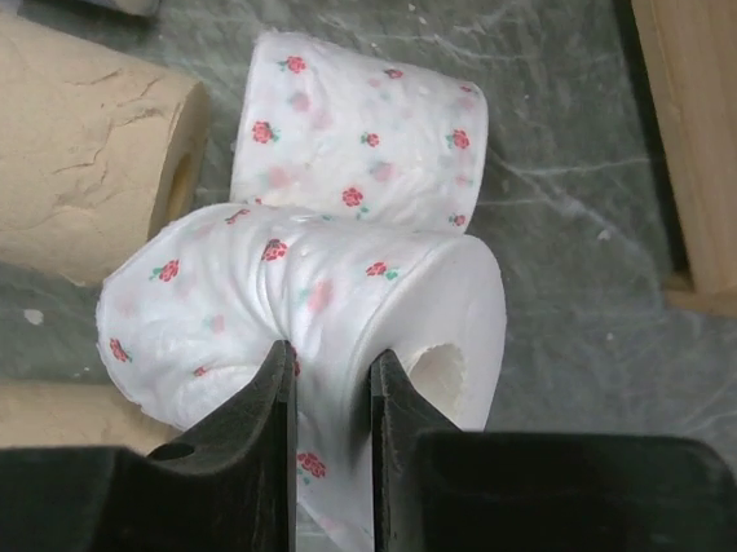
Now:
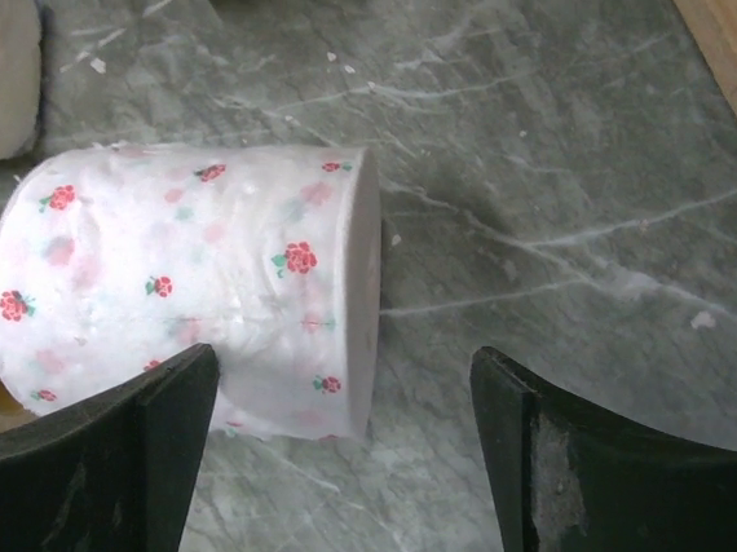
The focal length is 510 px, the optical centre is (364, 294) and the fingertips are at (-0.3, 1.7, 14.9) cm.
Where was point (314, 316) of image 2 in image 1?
[464, 176]
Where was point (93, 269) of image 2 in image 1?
[326, 119]
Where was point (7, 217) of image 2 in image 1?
[253, 69]
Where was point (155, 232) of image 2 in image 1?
[367, 104]
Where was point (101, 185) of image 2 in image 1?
[322, 63]
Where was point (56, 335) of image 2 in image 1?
[291, 158]
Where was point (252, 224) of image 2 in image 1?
[430, 113]
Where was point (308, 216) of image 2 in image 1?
[463, 116]
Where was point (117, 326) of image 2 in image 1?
[336, 160]
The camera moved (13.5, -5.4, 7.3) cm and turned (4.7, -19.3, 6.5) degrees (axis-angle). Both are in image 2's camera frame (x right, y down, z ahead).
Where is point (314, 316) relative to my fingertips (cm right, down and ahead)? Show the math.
In image 1: (464, 176)
Lens distortion: small
With the camera's turn undone = (464, 176) rotated by (-4.7, 19.3, -6.5) degrees = (645, 185)
Parallax in x = 645 - 314 = 331 px
Pixels from centre = 645 - 364 = 281 px
Depth = (focal length * move right - pixels from centre * move ahead) / parallax = (510 * 13.5 - 281 * 7.3) / 331 = (6885 - 2051.3) / 331 = 4833.7 / 331 = 14.6 cm
Right of the camera = (x - centre x) * depth / focal length = (314 - 364) * 14.6 / 510 = -1.4 cm
Down from the camera = (y - centre y) * depth / focal length = (316 - 294) * 14.6 / 510 = 0.6 cm
From the fingertips = (right, down, depth) - fingertips = (-1.4, 0.6, 14.6) - (-0.3, 1.7, 14.9) = (-1.1, -1.1, -0.3) cm
Between the fingers? maybe
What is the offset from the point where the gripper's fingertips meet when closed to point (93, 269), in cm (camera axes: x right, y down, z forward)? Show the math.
In image 1: (326, 119)
Lens distortion: small
With the camera's turn undone = (326, 119) rotated by (-4.7, 19.3, -6.5) degrees = (482, 157)
Parallax in x = 482 - 93 = 389 px
Pixels from centre = 482 - 364 = 118 px
Depth = (focal length * move right - pixels from centre * move ahead) / parallax = (510 * 13.5 - 118 * 7.3) / 389 = (6885 - 861.4) / 389 = 6023.6 / 389 = 15.5 cm
Right of the camera = (x - centre x) * depth / focal length = (93 - 364) * 15.5 / 510 = -8.2 cm
Down from the camera = (y - centre y) * depth / focal length = (269 - 294) * 15.5 / 510 = -0.8 cm
From the fingertips = (right, down, depth) - fingertips = (-8.2, -0.8, 15.5) - (-0.3, 1.7, 14.9) = (-7.9, -2.5, 0.6) cm
Between the fingers? no
